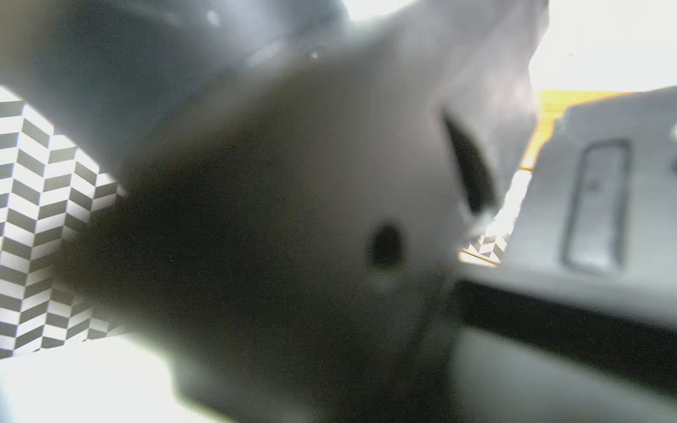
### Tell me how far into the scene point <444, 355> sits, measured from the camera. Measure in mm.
51

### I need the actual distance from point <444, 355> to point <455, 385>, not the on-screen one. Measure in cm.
1

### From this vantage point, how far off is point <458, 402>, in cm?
4

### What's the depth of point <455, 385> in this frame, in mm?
42

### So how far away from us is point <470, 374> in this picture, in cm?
4

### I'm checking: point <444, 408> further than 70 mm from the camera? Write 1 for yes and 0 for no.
0

